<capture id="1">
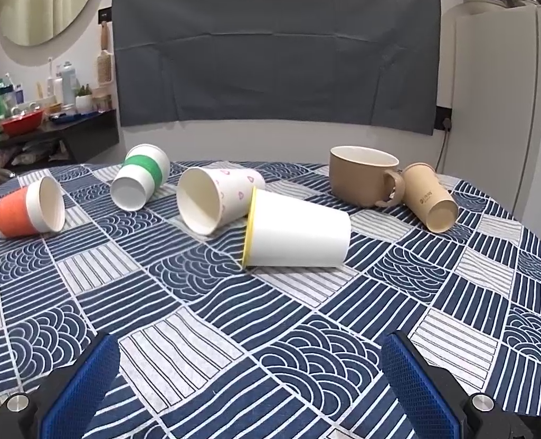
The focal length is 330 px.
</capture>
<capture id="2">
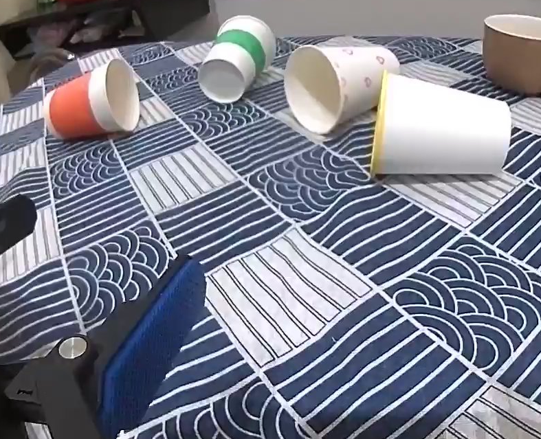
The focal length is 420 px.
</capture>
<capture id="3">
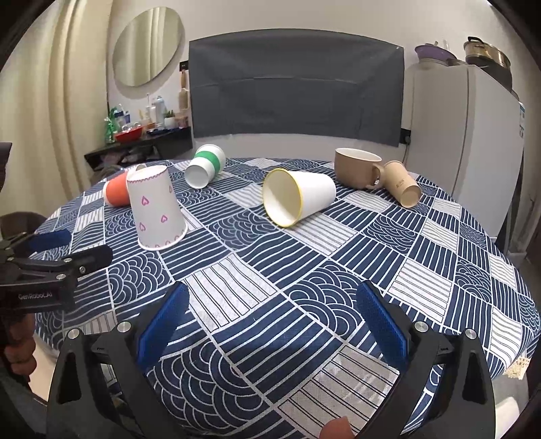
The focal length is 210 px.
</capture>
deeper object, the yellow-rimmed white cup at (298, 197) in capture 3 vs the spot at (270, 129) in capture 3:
spot at (270, 129) in capture 3
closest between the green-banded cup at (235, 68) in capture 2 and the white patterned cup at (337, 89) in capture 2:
white patterned cup
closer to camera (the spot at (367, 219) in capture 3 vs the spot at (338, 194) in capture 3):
spot at (367, 219) in capture 3
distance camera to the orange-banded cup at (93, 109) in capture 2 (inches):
14.6
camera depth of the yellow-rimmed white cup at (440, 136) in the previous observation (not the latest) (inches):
9.7
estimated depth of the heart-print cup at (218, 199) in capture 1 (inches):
13.7
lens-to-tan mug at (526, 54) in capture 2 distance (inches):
12.7
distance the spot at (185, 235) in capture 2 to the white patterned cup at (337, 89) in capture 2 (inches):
6.8
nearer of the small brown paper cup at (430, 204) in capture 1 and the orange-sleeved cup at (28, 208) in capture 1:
orange-sleeved cup
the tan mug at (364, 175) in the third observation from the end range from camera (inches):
16.1
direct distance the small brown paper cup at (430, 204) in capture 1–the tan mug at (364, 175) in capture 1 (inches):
3.7
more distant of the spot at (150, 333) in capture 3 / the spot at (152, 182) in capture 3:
spot at (152, 182) in capture 3
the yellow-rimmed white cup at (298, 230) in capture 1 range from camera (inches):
10.7
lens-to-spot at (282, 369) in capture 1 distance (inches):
7.7
